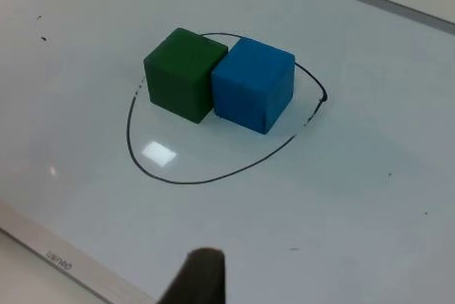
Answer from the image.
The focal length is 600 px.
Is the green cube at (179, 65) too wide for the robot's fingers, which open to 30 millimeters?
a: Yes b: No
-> a
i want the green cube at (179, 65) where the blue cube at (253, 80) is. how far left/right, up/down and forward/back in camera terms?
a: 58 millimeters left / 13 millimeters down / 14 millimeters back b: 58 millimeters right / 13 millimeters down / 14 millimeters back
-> b
